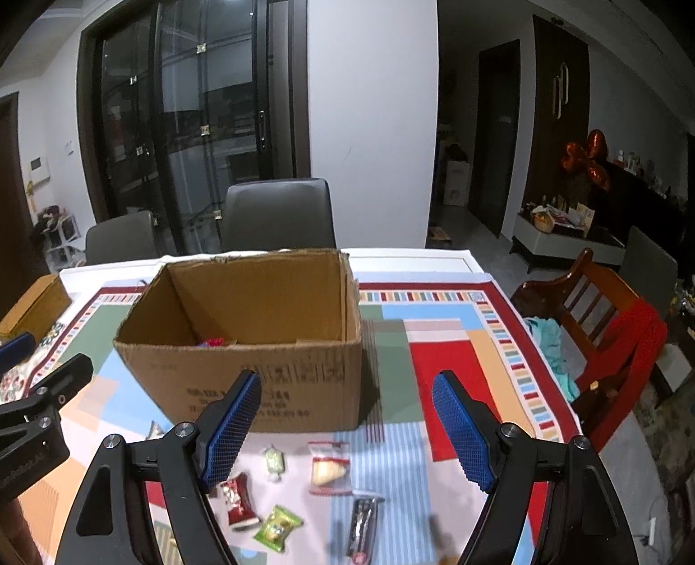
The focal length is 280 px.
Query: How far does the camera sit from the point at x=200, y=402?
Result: 22.6 cm
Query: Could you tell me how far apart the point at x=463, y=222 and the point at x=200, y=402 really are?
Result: 307.2 cm
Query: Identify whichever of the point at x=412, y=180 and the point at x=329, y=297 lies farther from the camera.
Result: The point at x=412, y=180
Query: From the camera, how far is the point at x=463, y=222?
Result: 283.5 cm
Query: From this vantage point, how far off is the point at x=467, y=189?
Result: 312.1 cm
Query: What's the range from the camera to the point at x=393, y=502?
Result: 20.5 cm
